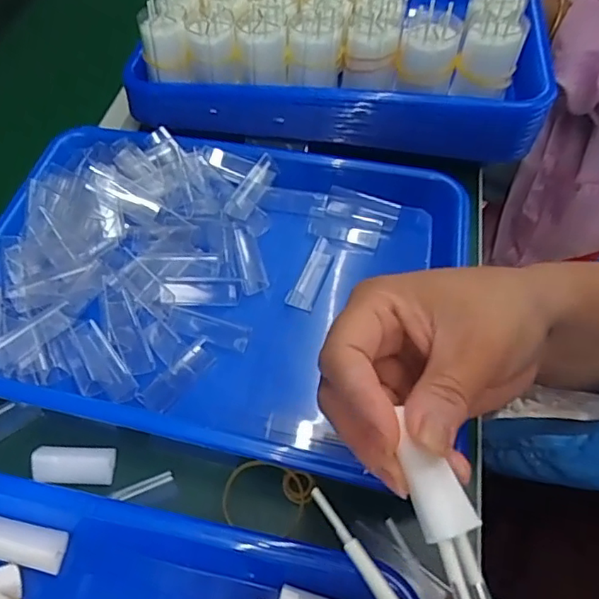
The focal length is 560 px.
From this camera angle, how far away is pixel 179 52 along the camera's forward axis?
0.43m

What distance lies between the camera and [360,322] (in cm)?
22.8

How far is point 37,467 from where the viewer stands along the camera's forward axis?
0.983 feet

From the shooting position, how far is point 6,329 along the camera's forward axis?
0.33 m

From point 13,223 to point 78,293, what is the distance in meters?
0.08

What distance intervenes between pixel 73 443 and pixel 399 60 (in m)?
0.35

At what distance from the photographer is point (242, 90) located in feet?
1.44

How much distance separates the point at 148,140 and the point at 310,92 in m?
0.13

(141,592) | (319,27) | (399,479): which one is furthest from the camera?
(319,27)

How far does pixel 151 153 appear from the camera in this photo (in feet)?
1.41

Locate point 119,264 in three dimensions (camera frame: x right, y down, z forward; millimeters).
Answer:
(-126, -25, 375)

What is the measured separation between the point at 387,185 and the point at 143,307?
21.2 cm

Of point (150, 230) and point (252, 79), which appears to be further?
point (252, 79)

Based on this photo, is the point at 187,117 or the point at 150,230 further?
the point at 187,117

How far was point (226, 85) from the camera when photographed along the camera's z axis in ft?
1.44

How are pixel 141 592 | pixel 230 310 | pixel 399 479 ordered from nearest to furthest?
pixel 399 479
pixel 141 592
pixel 230 310

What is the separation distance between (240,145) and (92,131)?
126 millimetres

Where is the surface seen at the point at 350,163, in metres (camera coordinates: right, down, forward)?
(0.036, -0.106, 0.443)

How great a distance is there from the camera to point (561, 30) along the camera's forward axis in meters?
0.63

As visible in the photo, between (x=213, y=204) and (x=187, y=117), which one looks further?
(x=187, y=117)

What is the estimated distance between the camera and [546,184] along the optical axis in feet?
2.59

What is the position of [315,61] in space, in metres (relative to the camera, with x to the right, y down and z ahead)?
(0.009, -0.182, 0.430)

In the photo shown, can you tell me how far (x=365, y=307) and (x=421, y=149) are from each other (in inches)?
10.33
